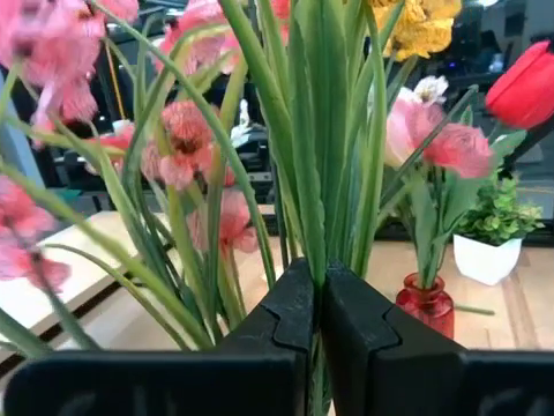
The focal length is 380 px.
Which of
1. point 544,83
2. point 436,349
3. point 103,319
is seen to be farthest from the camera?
point 103,319

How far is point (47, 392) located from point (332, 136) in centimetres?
8.8

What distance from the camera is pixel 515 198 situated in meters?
0.470

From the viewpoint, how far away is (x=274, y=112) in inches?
3.98

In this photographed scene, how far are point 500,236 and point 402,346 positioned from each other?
50.3cm

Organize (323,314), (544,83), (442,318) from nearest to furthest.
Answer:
(323,314), (544,83), (442,318)

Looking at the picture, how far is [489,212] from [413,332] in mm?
490

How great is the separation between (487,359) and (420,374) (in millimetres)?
11

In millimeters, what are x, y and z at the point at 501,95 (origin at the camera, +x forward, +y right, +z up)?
(214, 130, 65)

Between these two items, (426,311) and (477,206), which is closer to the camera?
(426,311)

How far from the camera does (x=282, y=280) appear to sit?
0.289ft

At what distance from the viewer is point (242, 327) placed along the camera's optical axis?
0.216ft

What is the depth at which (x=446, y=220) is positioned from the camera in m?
0.279

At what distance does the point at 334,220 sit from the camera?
10.9 cm

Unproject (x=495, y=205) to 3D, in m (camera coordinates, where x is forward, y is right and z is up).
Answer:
(0.476, 0.281, 0.004)

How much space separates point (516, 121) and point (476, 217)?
321 mm

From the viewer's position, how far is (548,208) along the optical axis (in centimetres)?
59.2

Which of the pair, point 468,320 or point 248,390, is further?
point 468,320

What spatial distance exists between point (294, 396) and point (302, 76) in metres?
0.083

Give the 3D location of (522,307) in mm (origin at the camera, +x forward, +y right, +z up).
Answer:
(479, 320, -130)

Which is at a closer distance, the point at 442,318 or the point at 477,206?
the point at 442,318

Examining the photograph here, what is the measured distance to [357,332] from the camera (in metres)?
0.067

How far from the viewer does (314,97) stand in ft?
0.335
